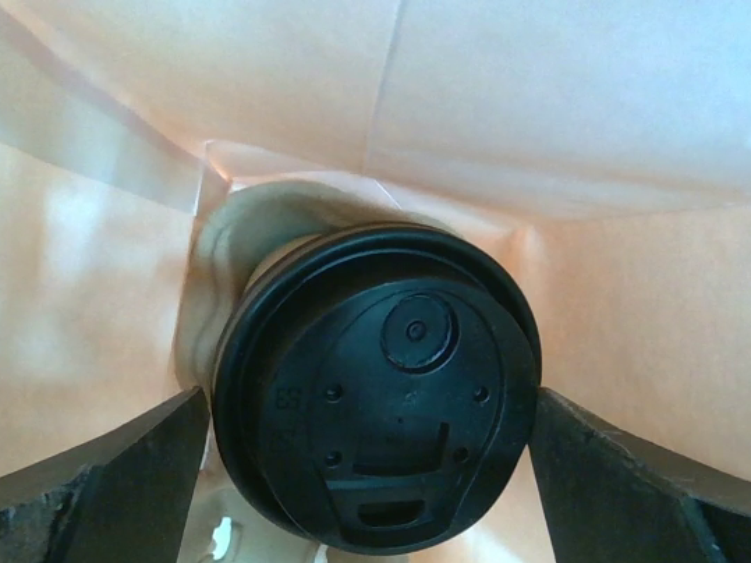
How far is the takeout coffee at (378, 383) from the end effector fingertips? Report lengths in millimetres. 20 mm.
